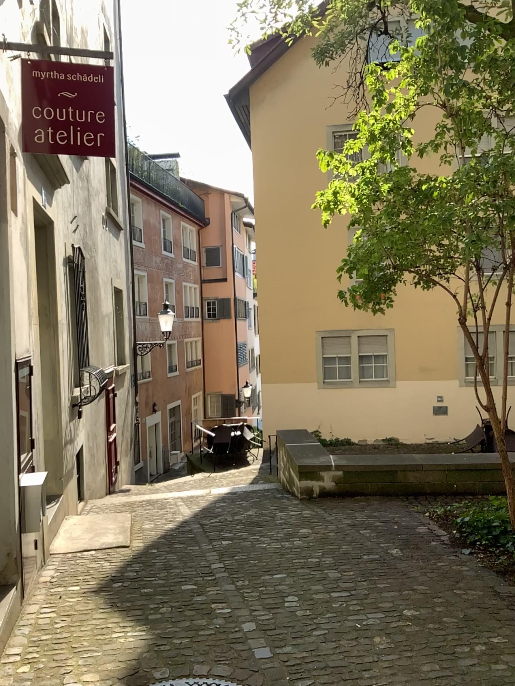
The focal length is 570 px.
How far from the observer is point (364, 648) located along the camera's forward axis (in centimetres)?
290

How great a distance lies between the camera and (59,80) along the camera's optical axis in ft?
9.48

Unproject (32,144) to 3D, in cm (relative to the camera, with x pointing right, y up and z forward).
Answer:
(-113, 98, 286)

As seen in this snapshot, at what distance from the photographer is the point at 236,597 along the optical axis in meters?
3.62

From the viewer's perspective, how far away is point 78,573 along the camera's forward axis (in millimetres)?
4102

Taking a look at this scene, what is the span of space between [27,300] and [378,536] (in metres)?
3.39

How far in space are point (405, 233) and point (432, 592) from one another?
98.9 inches

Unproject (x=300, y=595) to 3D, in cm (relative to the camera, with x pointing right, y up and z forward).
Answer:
(27, -161, 364)

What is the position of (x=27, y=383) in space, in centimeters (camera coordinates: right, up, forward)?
(-145, -26, 360)

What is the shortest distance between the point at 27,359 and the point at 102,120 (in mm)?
1548

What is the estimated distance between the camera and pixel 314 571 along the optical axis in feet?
13.4

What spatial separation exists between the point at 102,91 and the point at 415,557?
3.80m

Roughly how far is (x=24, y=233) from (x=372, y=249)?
2.73m

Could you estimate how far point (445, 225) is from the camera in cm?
390

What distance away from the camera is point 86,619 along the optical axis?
3.31 m

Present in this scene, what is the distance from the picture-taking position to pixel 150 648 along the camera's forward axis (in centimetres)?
293

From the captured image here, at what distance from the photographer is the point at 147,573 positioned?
407 centimetres
